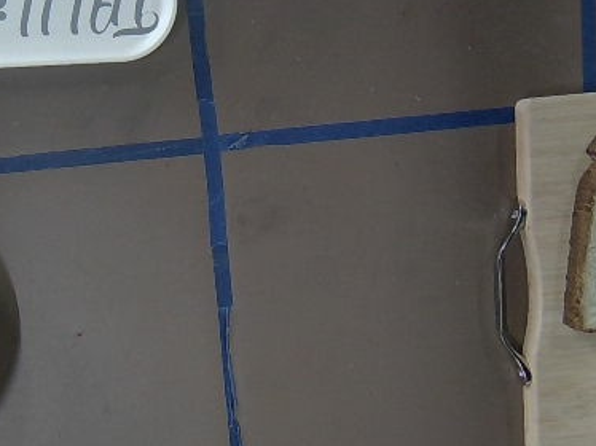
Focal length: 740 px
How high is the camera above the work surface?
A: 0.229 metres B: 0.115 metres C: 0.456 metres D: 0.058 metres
C
